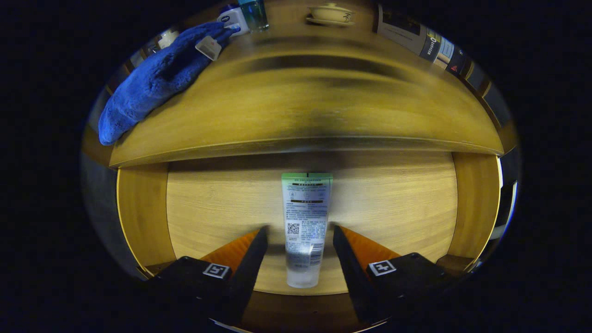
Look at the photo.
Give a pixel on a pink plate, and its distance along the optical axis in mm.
Not in the image.

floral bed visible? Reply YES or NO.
NO.

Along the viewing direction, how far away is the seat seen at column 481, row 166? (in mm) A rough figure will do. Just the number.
Not in the image.

